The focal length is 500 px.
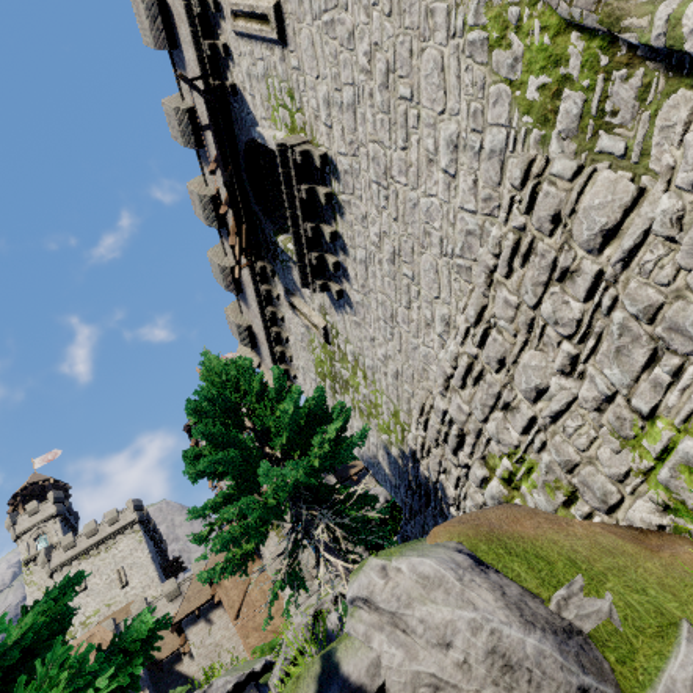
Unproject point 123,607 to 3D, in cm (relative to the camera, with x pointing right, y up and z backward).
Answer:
(-2327, -2677, -5450)

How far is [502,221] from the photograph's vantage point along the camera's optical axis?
715 cm

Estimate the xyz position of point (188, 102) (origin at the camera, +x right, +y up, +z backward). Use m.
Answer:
(-5.06, 7.85, -15.29)

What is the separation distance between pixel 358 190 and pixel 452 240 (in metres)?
2.73

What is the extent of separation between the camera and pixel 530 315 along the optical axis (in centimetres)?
724

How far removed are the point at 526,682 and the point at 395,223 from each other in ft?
23.9

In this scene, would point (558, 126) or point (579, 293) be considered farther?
point (579, 293)

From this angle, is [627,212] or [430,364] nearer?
[627,212]

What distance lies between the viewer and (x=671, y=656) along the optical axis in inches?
179

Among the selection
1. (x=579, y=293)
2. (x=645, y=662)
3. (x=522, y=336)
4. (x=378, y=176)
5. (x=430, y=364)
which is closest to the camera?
(x=645, y=662)

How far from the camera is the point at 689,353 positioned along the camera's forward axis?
521 centimetres

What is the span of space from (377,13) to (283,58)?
355 centimetres

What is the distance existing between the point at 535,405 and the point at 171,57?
47.7ft

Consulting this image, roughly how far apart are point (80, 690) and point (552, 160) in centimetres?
658

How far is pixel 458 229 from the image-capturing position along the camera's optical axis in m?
8.20

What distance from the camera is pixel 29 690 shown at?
6.68 feet

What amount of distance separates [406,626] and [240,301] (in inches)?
672

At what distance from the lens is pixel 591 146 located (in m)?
5.65

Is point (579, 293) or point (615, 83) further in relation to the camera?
point (579, 293)

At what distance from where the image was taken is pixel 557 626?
498 centimetres

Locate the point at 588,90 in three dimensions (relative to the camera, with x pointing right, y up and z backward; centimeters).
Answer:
(267, 285, -535)

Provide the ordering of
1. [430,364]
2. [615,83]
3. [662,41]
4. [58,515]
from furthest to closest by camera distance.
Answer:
[58,515]
[430,364]
[615,83]
[662,41]

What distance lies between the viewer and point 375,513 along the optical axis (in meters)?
12.2
